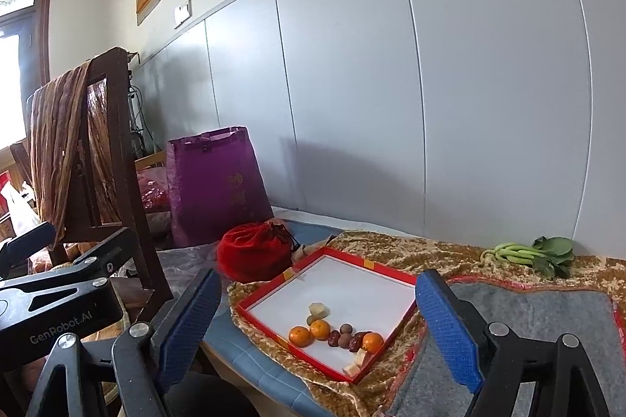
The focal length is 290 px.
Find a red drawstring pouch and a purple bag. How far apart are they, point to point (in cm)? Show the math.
Red drawstring pouch: pixel (254, 252), depth ≈ 59.2 cm
Purple bag: pixel (215, 181), depth ≈ 64.9 cm
Difference across the image ≈ 18.7 cm
Depth difference = 64.9 - 59.2 = 5.7 cm
Distance = √(difference across the image² + depth difference²) = √(18.7² + 5.7²) = 19.5 cm
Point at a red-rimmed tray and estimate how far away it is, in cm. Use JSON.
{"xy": [364, 294], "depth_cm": 53.6}
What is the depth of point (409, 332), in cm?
43.0
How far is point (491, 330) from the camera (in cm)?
7.6
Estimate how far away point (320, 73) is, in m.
0.713
